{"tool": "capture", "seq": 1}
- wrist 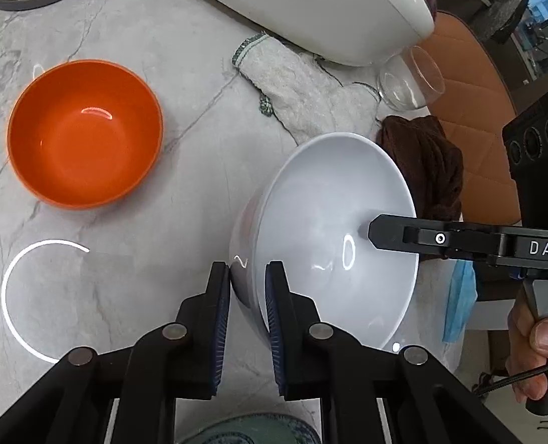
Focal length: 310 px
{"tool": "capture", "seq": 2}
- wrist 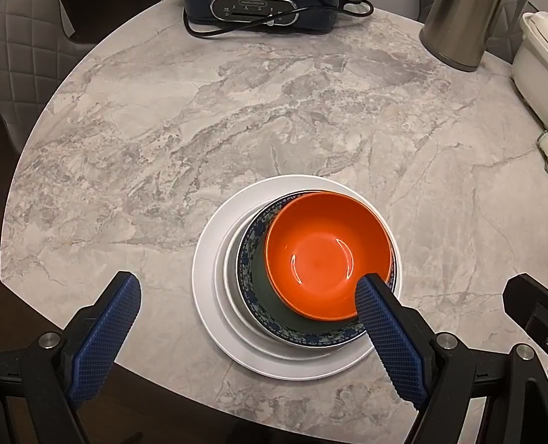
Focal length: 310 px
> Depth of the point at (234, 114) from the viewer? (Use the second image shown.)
0.420 metres.
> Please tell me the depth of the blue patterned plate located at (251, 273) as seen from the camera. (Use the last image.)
0.280 metres.
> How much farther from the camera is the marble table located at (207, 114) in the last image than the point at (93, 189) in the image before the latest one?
0.212 metres.
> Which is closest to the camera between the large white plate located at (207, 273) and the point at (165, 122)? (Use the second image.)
The large white plate located at (207, 273).
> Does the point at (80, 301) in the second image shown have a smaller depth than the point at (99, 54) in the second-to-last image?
No.
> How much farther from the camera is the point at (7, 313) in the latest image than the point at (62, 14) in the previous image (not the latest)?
0.784 metres.
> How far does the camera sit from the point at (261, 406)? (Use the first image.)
0.252 metres.
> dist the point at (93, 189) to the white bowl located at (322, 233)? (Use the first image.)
0.170 metres.
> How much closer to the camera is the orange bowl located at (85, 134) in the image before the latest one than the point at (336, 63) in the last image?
0.268 metres.
